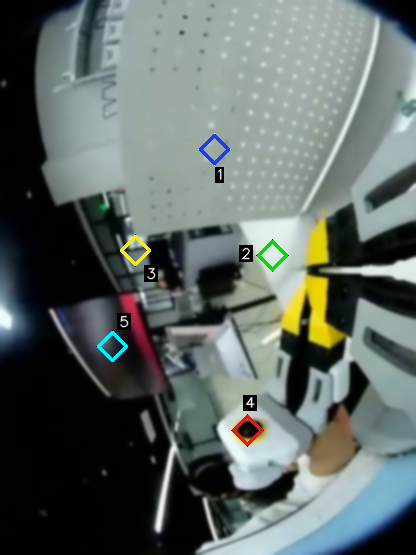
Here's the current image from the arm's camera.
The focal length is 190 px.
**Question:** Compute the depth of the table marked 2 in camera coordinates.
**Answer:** 0.573 metres

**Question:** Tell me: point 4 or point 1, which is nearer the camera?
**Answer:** point 4

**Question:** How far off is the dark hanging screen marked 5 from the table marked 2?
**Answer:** 0.650 metres

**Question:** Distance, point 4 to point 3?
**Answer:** 4.520 metres

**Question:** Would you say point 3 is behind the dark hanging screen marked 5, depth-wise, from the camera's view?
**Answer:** yes

